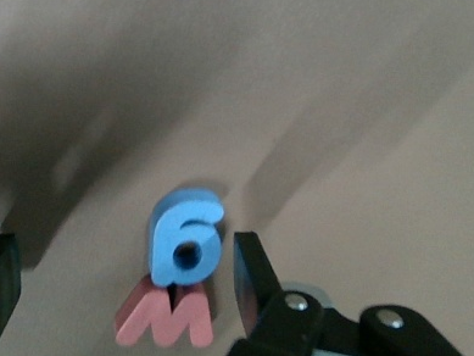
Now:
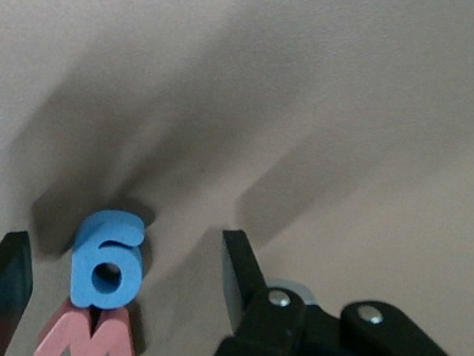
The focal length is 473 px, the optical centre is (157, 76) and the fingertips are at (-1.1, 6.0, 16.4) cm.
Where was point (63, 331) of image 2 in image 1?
[145, 310]
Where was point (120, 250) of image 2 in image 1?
[200, 228]
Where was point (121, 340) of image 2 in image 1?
[200, 313]
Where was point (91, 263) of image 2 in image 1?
[173, 243]
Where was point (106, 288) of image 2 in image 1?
[186, 265]
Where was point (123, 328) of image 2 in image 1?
[203, 301]
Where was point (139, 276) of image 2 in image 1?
[218, 250]
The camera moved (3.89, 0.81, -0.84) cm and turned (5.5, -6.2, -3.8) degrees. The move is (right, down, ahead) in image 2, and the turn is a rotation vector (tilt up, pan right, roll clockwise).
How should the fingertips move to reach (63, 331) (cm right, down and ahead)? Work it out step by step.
Match in image 1: (145, 310)
Lens distortion: small
Without the rotation = (145, 310) rotated by (-5.5, 6.2, 3.8) degrees = (179, 370)
Disparity in x = 179 - 63 = 116 px
Pixels from centre = 179 - 157 = 22 px
Depth = (focal length * move right - pixels from centre * move ahead) / disparity = (473 * 3.89 - 22 * (-0.84)) / 116 = (1839.97 - (-18.48)) / 116 = 1858.45 / 116 = 16.0 cm
Right of the camera = (x - centre x) * depth / focal length = (63 - 157) * 16.0 / 473 = -3.2 cm
Down from the camera = (y - centre y) * depth / focal length = (331 - 76) * 16.0 / 473 = 8.6 cm
Offset = (right, down, depth) - fingertips = (-3.2, 8.6, 16.0) - (-1.1, 6.0, 16.4) = (-2.1, 2.6, -0.4) cm
Between the fingers? no
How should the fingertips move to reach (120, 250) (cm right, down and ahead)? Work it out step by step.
Match in image 1: (200, 228)
Lens distortion: small
Without the rotation = (200, 228) rotated by (-5.5, 6.2, 3.8) degrees = (243, 287)
Disparity in x = 243 - 120 = 123 px
Pixels from centre = 243 - 157 = 86 px
Depth = (focal length * move right - pixels from centre * move ahead) / disparity = (473 * 3.89 - 86 * (-0.84)) / 123 = (1839.97 - (-72.24)) / 123 = 1912.21 / 123 = 15.5 cm
Right of the camera = (x - centre x) * depth / focal length = (120 - 157) * 15.5 / 473 = -1.2 cm
Down from the camera = (y - centre y) * depth / focal length = (250 - 76) * 15.5 / 473 = 5.7 cm
Offset = (right, down, depth) - fingertips = (-1.2, 5.7, 15.5) - (-1.1, 6.0, 16.4) = (-0.1, -0.3, -0.9) cm
Between the fingers? yes
